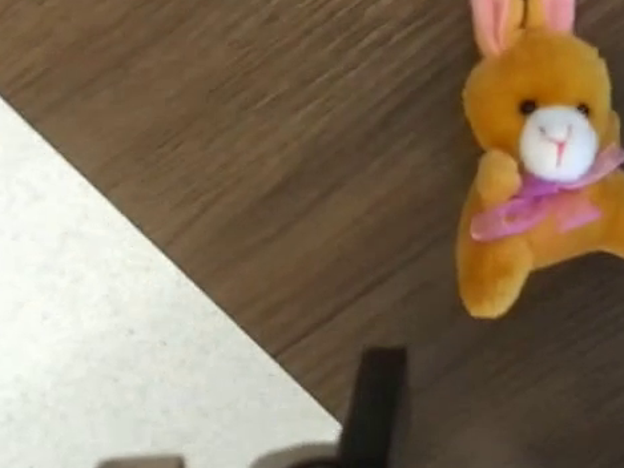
Depth reading at the rat plush toy located at (540, 109) (m)? Number only. Answer: 0.224
camera to the spot at (321, 222) distance pls
Report lengths in m. Number only. Answer: 0.274
Say how far the rat plush toy located at (540, 109) is from the spot at (527, 463). Report lengths in m. Number only. Answer: 0.128
Pick the nearer of the spot at (423, 153) and the spot at (95, 410). Answer: spot at (423, 153)
Can you tell how far the spot at (527, 463) is from the camera (m)? Number only. Answer: 0.300
